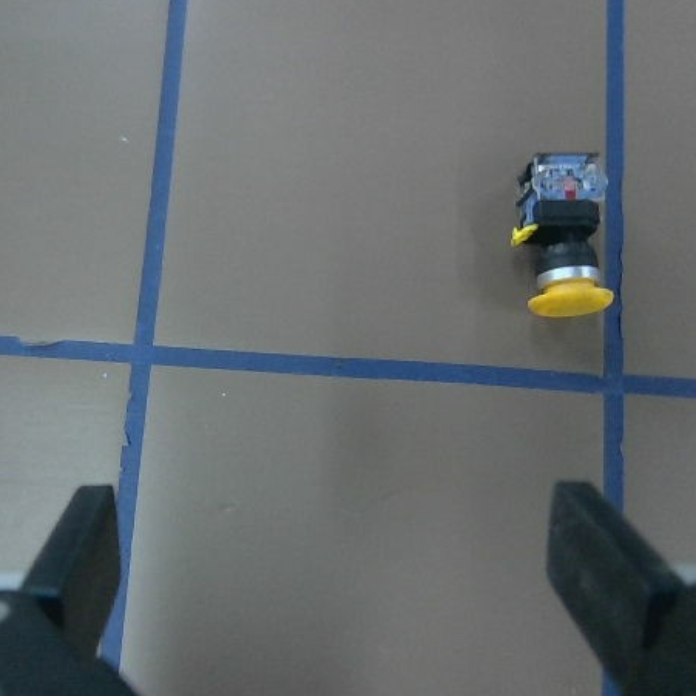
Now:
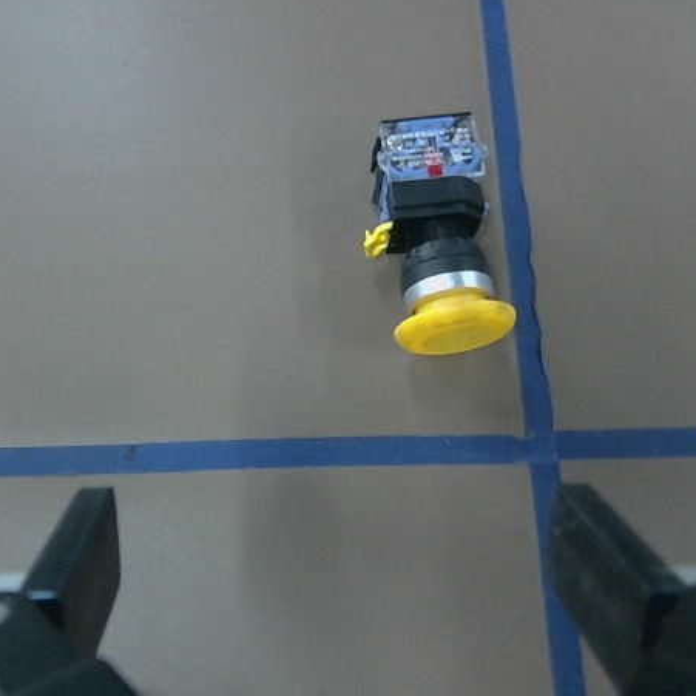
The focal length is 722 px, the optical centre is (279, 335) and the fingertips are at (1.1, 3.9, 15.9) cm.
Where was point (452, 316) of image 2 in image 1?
[574, 296]
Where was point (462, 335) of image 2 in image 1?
[575, 308]
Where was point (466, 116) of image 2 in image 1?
[595, 155]
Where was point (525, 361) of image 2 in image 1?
[609, 325]
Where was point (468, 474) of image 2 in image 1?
[562, 397]
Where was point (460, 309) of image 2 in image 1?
[580, 292]
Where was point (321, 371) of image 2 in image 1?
[471, 319]
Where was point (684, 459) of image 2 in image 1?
out of view
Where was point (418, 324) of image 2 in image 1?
[550, 299]
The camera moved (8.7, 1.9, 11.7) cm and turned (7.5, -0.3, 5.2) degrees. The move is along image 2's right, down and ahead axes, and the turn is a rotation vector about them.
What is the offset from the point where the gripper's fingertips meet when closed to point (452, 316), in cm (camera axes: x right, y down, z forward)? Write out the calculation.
Match in image 1: (574, 296)
Lens distortion: small
With the camera's turn undone = (574, 296) rotated by (-7.5, 0.3, -5.2) degrees = (578, 364)
Shift in x = 578 - 452 = 126 px
Pixels from centre = 578 - 279 = 299 px
Depth = (focal length × move right - pixels from centre × move ahead) / shift = (722 × 8.7 - 299 × 11.7) / 126 = (6281.4 - 3498.3) / 126 = 2783.1 / 126 = 22.1 cm
Right of the camera = (x - centre x) × depth / focal length = (452 - 279) × 22.1 / 722 = 5.3 cm
Down from the camera = (y - centre y) × depth / focal length = (316 - 335) × 22.1 / 722 = -0.6 cm
From the fingertips = (right, down, depth) - fingertips = (5.3, -0.6, 22.1) - (1.1, 3.9, 15.9) = (4.2, -4.5, 6.2) cm
Would the fingertips close on that exact spot? no
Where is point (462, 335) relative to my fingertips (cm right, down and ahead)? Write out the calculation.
Match in image 1: (575, 308)
Lens distortion: small
With the camera's turn undone = (575, 308) rotated by (-7.5, 0.3, -5.2) degrees = (580, 376)
Shift in x = 580 - 462 = 118 px
Pixels from centre = 580 - 279 = 301 px
Depth = (focal length × move right - pixels from centre × move ahead) / shift = (722 × 8.7 - 301 × 11.7) / 118 = (6281.4 - 3521.7) / 118 = 2759.7 / 118 = 23.4 cm
Right of the camera = (x - centre x) × depth / focal length = (462 - 279) × 23.4 / 722 = 5.9 cm
Down from the camera = (y - centre y) × depth / focal length = (335 - 335) × 23.4 / 722 = 0.0 cm
From the fingertips = (right, down, depth) - fingertips = (5.9, 0.0, 23.4) - (1.1, 3.9, 15.9) = (4.8, -3.9, 7.5) cm
Would the fingertips close on that exact spot? no
